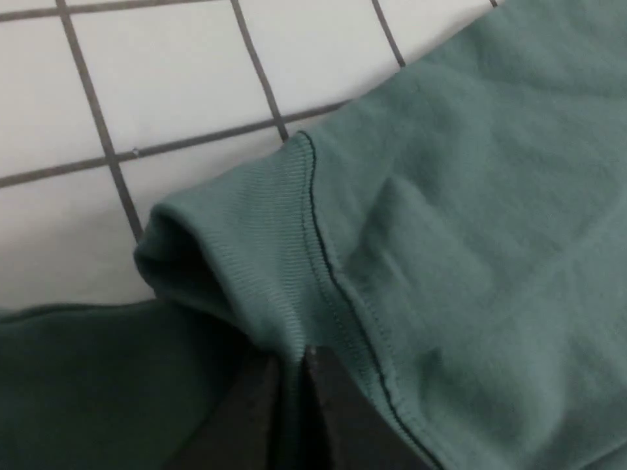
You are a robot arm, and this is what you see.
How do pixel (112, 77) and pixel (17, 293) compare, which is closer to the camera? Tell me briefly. Pixel (17, 293) sits closer.
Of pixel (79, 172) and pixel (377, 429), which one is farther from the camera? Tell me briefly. The farther one is pixel (79, 172).
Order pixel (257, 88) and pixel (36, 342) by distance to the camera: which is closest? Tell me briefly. Should be pixel (36, 342).
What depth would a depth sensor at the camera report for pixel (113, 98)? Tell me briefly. Its depth is about 14.7 centimetres.
